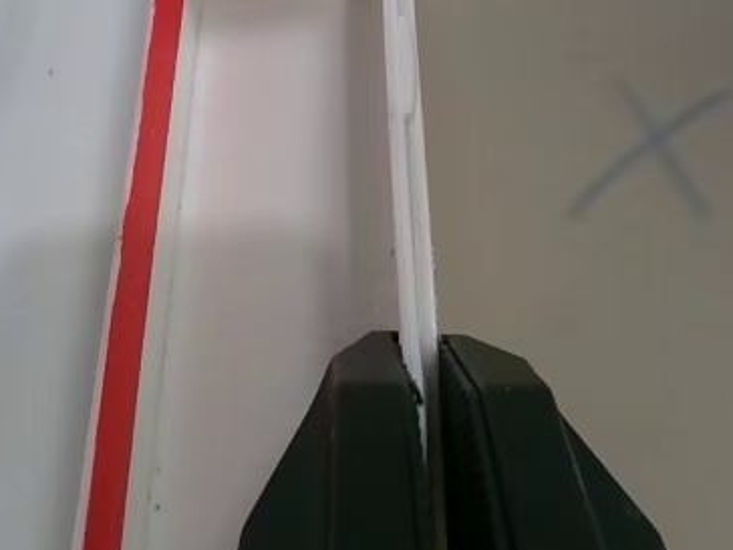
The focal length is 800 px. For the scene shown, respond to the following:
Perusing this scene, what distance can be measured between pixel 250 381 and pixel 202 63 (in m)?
0.06

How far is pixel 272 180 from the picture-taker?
126 millimetres

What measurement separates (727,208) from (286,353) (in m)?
0.07

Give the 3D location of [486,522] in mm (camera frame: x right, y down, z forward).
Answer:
(10, 21, 66)

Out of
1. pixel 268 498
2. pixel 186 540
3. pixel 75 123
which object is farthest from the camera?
pixel 75 123

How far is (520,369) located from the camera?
3.21 inches

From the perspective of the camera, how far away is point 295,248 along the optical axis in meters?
0.12

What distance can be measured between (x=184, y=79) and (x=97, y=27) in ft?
0.08

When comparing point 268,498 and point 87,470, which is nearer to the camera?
point 268,498

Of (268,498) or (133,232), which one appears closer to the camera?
(268,498)

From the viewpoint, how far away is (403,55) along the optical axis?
109 mm

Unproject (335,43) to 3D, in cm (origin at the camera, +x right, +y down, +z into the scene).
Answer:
(-0.5, -3.8, 13.4)

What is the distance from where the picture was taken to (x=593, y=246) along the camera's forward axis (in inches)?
4.41

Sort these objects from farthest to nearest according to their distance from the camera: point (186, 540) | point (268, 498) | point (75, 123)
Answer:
point (75, 123)
point (186, 540)
point (268, 498)

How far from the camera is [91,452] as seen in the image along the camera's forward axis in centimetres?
10.2

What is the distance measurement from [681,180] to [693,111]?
0.042ft

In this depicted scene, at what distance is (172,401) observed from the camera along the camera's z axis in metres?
0.11

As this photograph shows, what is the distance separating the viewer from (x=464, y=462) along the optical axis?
7.4 centimetres

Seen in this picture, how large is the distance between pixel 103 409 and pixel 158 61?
0.194 feet

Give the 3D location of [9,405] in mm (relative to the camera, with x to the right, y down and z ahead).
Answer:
(-51, 19, 113)

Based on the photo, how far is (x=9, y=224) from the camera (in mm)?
127

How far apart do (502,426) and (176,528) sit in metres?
0.05
